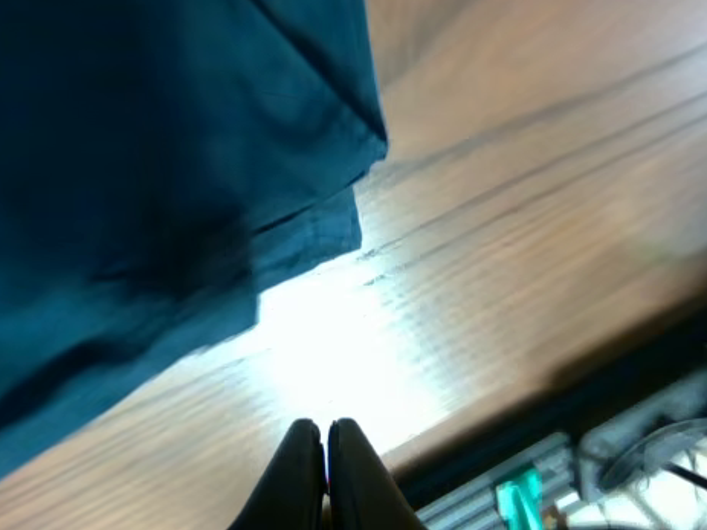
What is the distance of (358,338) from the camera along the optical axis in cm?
18.7

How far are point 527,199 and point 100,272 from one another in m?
0.146

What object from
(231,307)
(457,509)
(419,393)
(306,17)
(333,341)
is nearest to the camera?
(306,17)

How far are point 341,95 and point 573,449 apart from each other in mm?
203

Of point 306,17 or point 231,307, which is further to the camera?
point 231,307

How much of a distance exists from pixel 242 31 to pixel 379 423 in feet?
0.537

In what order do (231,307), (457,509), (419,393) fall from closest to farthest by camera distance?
1. (231,307)
2. (419,393)
3. (457,509)

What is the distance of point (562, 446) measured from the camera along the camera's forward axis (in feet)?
0.796

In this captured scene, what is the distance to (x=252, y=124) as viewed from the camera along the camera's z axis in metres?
0.135

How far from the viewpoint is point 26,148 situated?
0.119 metres

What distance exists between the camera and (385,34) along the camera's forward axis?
0.445 ft

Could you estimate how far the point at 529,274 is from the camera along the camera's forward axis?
7.99 inches

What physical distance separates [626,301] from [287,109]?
0.186 m

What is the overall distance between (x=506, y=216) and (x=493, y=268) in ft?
0.072

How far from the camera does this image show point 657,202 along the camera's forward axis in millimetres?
209

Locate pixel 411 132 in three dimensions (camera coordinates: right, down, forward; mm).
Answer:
(18, -41, 153)

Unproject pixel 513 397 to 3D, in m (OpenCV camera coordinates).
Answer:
(0.077, 0.064, 0.243)

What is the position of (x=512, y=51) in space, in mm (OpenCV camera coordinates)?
(48, -64, 152)

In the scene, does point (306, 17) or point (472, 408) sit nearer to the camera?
point (306, 17)

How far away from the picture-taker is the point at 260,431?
0.634 feet

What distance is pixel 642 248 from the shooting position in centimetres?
22.1

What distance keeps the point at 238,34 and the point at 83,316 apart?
9.3 cm
